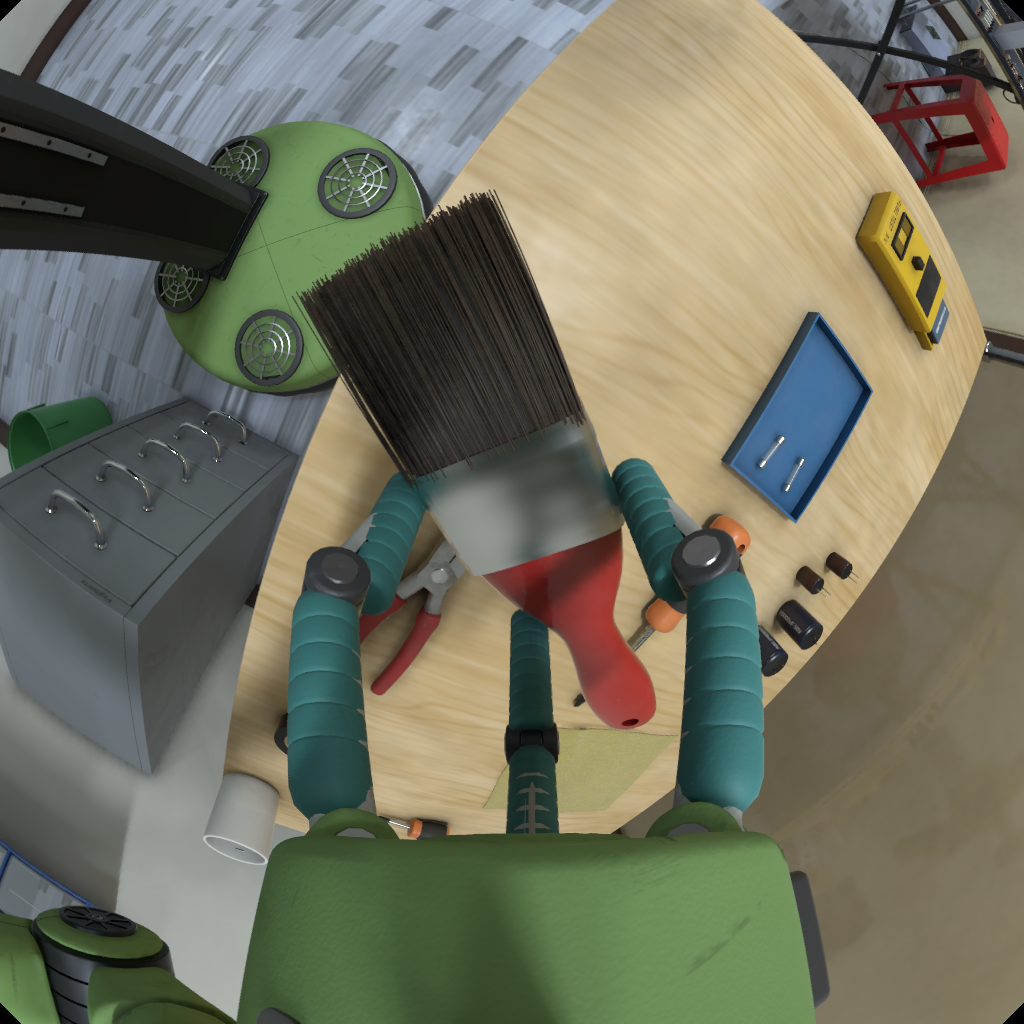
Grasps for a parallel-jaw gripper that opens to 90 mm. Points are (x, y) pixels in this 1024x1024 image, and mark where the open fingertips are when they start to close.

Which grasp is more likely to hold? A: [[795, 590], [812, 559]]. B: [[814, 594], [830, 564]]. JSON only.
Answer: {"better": "A", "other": "misses"}

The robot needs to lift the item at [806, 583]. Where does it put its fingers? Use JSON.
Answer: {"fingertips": [[797, 590], [813, 560]]}

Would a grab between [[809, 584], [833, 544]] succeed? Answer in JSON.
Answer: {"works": false, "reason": "slips"}

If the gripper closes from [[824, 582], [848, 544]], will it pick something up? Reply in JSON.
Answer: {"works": true}

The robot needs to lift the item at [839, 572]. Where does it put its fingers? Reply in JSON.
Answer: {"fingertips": [[824, 577], [844, 545]]}

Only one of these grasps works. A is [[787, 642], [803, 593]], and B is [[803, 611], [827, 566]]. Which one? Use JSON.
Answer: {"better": "A", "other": "finger_hits_object"}

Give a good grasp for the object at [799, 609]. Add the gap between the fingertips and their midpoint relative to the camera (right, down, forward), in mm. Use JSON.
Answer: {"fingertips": [[780, 640], [805, 597]], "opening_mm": 51, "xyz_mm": [275, 105, 346]}

